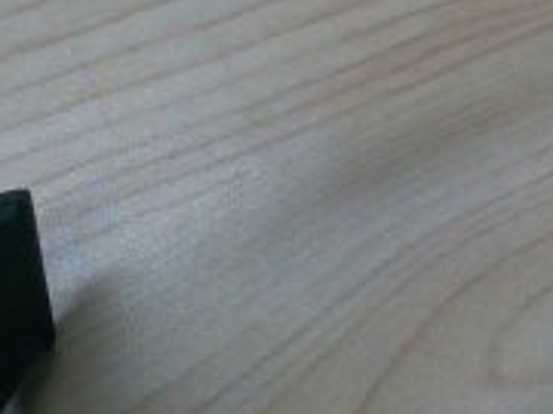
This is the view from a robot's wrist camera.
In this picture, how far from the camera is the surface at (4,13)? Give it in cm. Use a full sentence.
The camera sees the surface at (4,13) at a depth of 14.6 cm.

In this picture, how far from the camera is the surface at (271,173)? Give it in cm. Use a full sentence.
The camera sees the surface at (271,173) at a depth of 13.2 cm.

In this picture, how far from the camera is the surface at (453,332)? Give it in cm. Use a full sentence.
The camera sees the surface at (453,332) at a depth of 12.0 cm.

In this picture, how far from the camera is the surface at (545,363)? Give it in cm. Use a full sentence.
The camera sees the surface at (545,363) at a depth of 11.7 cm.

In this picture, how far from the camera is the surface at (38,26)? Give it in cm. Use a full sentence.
The camera sees the surface at (38,26) at a depth of 14.5 cm.

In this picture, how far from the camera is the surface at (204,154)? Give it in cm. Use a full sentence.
The camera sees the surface at (204,154) at a depth of 13.4 cm.

